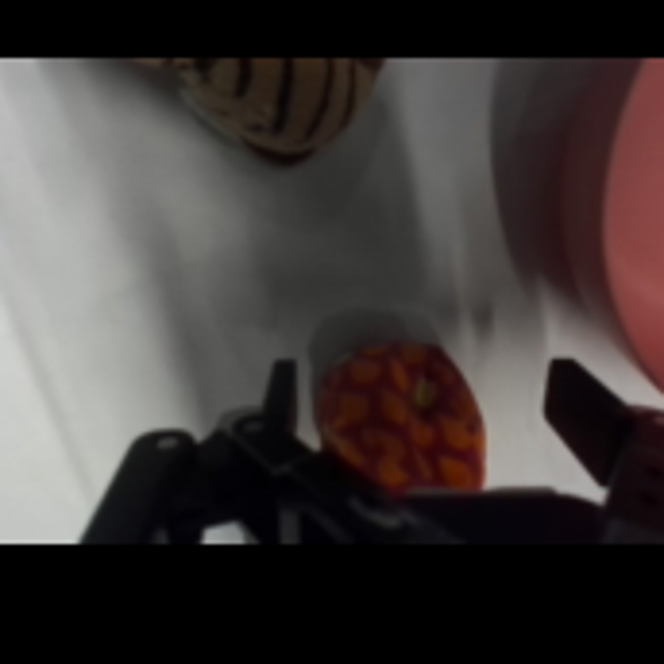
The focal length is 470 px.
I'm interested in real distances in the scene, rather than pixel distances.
I want to know how far the spot at (465, 218) is from the spot at (183, 295). Tell me briefly.
Roughly 114 mm in a straight line.
Estimate how far from the lens the spot at (326, 326) is. Tell me briefly.
About 190 mm.
Using depth, how far is the spot at (44, 194) from the spot at (480, 345)? Tell me briefly.
Roughly 177 mm in a straight line.
Does the spot at (249, 156) fall at a range of less than 100 mm from the camera? Reply YES or NO.
NO.
